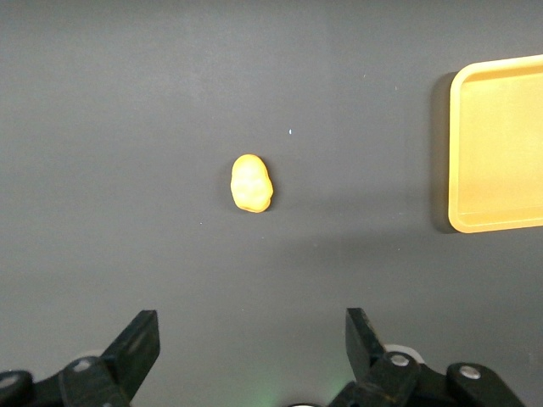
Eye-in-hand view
range to the potato @ <251, 182>	51 centimeters
depth to the point at <349, 142>	53 centimeters
the point at <517, 267> distance from viewpoint	58 centimeters
3D dist the potato @ <251, 182> to the point at <168, 225>	18 centimeters
